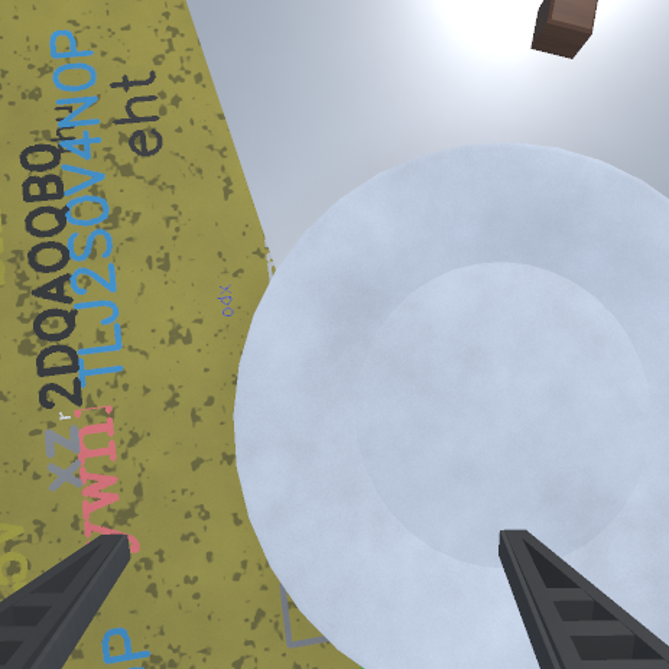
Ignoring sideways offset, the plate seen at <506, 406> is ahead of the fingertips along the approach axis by 6.4 inches.
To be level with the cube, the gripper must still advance 8.4 inches.
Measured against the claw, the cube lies right.
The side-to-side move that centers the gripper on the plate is 3.2 inches to the right.
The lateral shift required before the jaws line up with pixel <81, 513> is 4.9 inches to the left.
